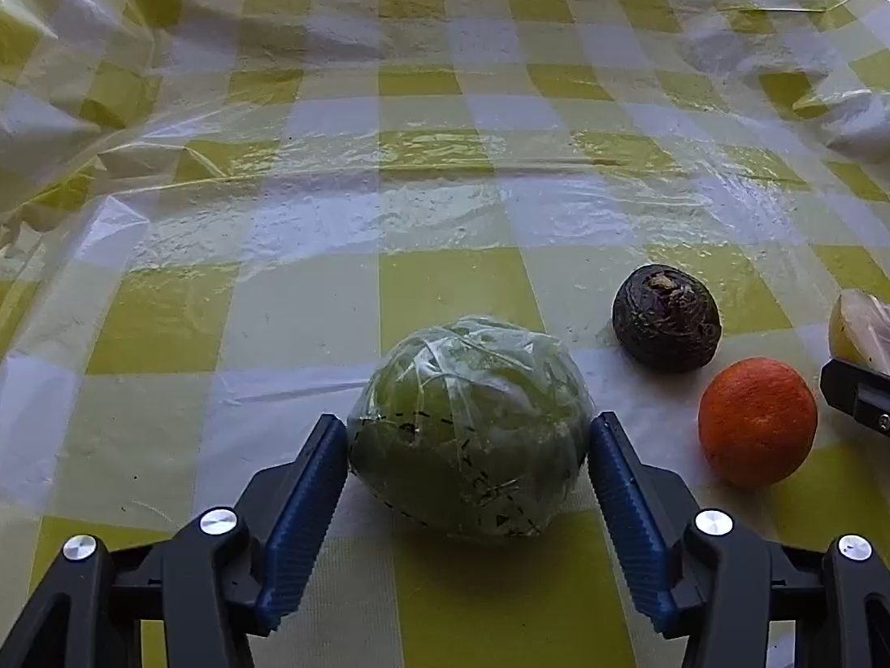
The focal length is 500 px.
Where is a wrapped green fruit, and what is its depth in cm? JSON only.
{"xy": [468, 429], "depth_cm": 10.2}
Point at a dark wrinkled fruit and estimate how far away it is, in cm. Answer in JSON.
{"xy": [667, 319], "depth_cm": 15.5}
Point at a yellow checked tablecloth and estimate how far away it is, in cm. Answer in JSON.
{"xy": [468, 168], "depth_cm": 24.7}
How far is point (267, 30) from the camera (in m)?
0.330
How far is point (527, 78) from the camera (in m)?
0.347
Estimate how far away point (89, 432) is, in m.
0.127
